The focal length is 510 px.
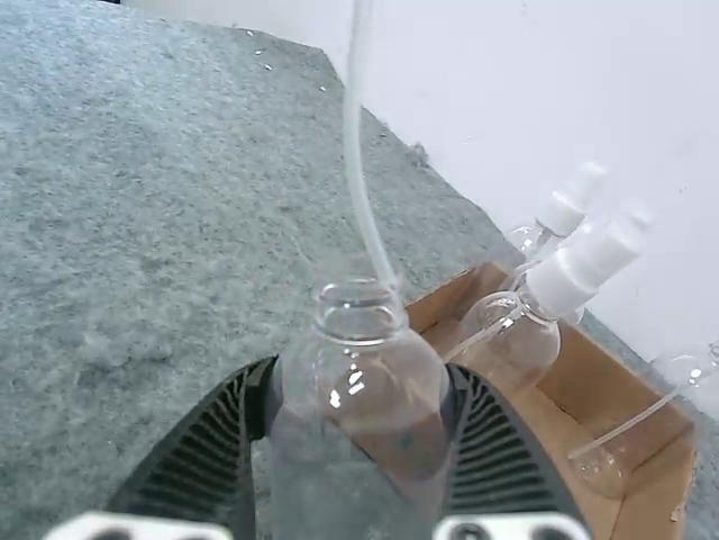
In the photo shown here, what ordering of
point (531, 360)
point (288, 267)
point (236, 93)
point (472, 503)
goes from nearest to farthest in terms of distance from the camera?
point (472, 503)
point (531, 360)
point (288, 267)
point (236, 93)

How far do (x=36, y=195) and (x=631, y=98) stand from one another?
398 millimetres

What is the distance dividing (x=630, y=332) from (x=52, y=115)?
0.439m

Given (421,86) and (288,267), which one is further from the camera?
(421,86)

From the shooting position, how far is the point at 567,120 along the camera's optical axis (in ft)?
1.367

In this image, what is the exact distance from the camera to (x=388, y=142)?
51.9cm

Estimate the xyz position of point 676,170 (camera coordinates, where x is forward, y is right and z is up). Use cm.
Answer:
(36.8, 22.3, 7.3)

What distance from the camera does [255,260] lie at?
0.292 meters

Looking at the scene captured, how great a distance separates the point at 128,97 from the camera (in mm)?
367

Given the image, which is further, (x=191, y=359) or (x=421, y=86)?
(x=421, y=86)

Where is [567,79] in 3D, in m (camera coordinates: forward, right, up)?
(0.411, 0.161, 0.155)

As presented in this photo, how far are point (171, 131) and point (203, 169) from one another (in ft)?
0.151

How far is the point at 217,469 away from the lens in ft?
0.296

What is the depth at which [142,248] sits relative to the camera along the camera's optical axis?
10.47 inches

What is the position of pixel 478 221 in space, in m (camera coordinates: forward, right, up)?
(0.470, 0.101, 0.047)

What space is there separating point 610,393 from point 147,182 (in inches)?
11.59

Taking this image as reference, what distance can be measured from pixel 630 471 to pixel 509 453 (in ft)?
0.789

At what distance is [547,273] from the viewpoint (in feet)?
0.644

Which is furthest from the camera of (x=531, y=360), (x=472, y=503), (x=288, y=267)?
(x=288, y=267)

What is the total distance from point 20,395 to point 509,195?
39.5 centimetres

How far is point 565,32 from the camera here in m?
0.407

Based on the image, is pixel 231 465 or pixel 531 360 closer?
pixel 231 465

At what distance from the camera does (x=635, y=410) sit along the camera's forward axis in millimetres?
276
